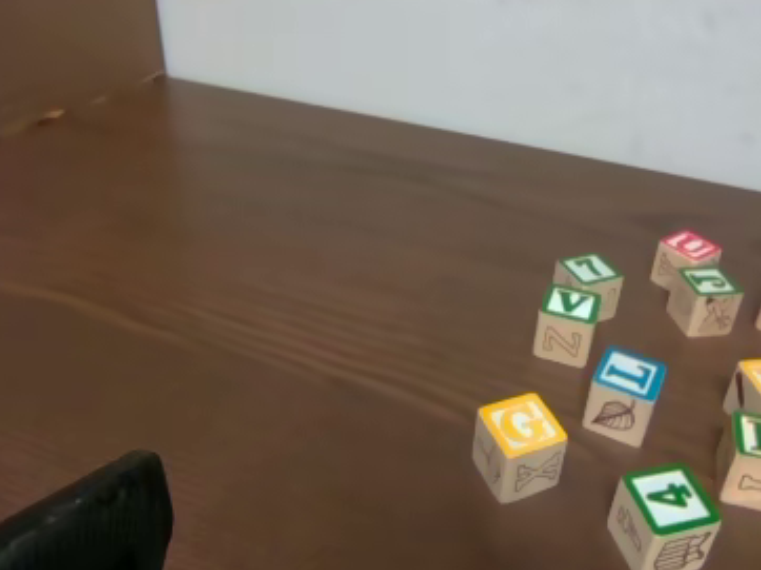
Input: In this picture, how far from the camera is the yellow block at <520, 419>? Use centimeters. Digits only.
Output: 29.6
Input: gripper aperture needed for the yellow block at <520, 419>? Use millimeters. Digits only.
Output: 28
